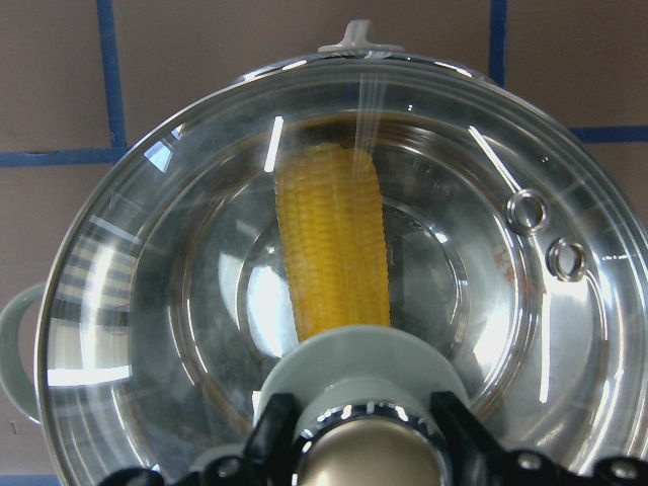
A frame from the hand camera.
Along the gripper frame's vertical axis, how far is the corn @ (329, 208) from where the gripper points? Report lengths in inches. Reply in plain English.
The up/down move of the end effector in its own frame that lines it up with the corn @ (329, 208) is 2.7 in up.
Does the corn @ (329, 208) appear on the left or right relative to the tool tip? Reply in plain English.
With the gripper as reference, the corn @ (329, 208) sits to the left.
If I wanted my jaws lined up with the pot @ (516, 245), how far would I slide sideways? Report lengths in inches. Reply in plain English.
Taken left-right from the claw, the pot @ (516, 245) is located 3.0 in right.
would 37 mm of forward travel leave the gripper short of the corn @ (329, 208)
yes
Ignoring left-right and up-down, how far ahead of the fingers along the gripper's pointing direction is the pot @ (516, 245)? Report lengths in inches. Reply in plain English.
The along-axis distance from the fingertips to the pot @ (516, 245) works out to 2.6 in.
